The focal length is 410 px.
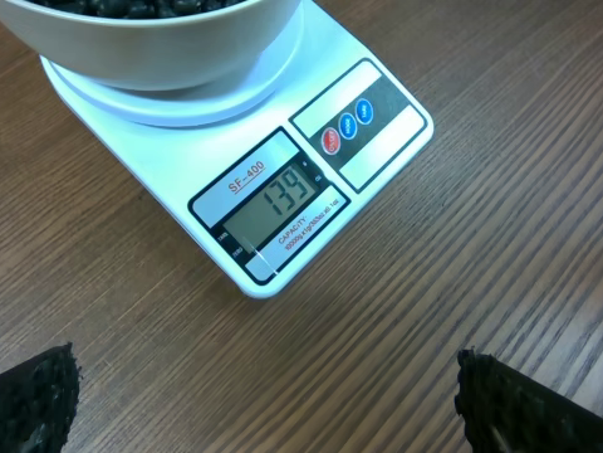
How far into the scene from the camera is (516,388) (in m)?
0.080

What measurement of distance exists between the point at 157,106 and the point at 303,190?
0.274 feet

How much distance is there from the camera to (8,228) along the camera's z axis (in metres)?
0.199

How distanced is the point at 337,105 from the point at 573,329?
18.6 cm

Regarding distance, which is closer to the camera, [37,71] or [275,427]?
[275,427]

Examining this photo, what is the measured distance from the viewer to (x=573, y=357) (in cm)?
23.6

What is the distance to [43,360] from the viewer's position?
0.264 feet

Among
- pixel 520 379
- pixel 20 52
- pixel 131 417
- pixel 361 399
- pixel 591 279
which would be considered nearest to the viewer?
pixel 520 379

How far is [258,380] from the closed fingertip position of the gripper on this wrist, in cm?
11.5

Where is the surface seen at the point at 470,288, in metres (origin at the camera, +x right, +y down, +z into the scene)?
(0.095, 0.035, 0.237)

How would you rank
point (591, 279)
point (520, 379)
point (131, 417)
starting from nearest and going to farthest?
point (520, 379)
point (131, 417)
point (591, 279)

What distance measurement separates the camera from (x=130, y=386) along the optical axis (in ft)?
0.618

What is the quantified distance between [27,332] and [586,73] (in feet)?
1.287

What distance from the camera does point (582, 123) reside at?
0.290 m

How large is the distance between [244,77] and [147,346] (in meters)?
0.143

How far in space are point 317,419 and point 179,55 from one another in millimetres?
175

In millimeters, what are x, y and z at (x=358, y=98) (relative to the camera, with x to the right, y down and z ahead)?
(32, -73, 236)

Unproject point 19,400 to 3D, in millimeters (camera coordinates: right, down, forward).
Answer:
(-53, 32, 72)

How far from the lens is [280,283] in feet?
0.658

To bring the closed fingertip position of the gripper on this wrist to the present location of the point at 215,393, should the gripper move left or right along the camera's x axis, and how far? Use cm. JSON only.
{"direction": "left", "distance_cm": 3.5}

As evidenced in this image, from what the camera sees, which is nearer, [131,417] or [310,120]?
[131,417]

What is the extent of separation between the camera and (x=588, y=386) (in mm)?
233

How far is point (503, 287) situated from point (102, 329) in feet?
0.719

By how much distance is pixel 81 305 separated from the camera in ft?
0.639

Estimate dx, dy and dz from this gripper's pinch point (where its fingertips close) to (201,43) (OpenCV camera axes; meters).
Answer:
(-0.030, -0.100, 0.050)

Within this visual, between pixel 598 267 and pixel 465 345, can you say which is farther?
pixel 598 267

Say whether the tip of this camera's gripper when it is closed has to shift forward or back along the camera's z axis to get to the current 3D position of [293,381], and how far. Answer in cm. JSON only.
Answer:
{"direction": "forward", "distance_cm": 10.9}
